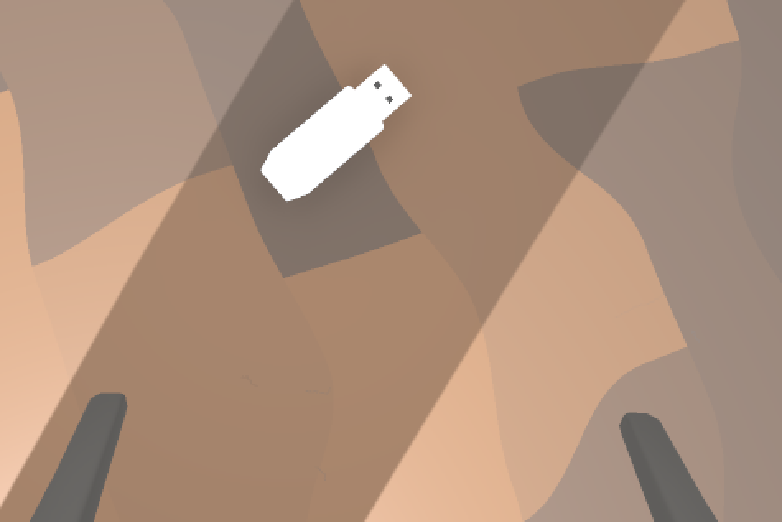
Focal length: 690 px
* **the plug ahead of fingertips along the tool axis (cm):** 9.8
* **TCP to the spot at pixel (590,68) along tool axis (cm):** 12.2
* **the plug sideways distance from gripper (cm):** 0.8 to the left
